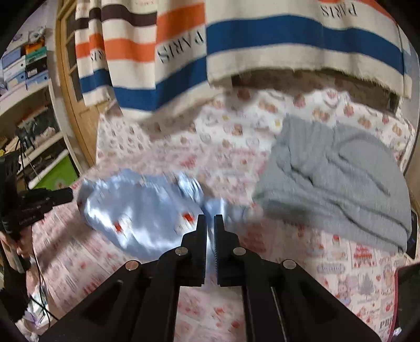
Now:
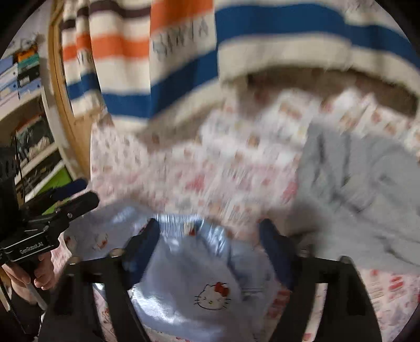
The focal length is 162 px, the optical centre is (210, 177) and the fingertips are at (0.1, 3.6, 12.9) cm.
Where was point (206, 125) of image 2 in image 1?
[199, 117]
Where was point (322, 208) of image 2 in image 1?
[283, 177]
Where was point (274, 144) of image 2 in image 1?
[255, 133]
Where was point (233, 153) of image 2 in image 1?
[221, 140]
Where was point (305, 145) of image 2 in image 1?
[280, 133]
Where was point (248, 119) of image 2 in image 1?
[232, 113]
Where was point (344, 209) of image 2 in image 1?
[301, 179]
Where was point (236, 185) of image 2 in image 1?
[220, 163]
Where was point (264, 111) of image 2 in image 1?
[245, 107]
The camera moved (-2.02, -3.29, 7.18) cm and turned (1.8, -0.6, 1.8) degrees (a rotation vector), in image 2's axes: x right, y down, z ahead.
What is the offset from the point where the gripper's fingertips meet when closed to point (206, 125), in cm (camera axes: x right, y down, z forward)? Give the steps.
In image 1: (199, 117)
Lens distortion: small
With the camera's turn undone = (199, 117) rotated by (-1.8, 0.6, -1.8) degrees = (199, 123)
Disparity in x = 199 - 206 = -7 px, too small to triangulate
Depth by eye ≈ 34.3 cm
Right of the camera ≈ -0.9 cm
Down from the camera ≈ -11.3 cm
From the fingertips = (right, down, depth) - fingertips = (-0.9, -11.3, 34.3) - (0.1, 3.6, 12.9) = (-1.0, -14.9, 21.4) cm
Between the fingers? no
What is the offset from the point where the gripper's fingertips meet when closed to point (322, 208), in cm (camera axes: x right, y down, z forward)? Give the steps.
In image 1: (283, 177)
Lens distortion: too large to triangulate
Depth by eye ≈ 15.4 cm
Right of the camera ≈ 13.1 cm
Down from the camera ≈ 3.7 cm
From the fingertips = (right, down, depth) - fingertips = (13.1, 3.7, 15.4) - (0.1, 3.6, 12.9) = (13.0, 0.1, 2.5) cm
Between the fingers? no
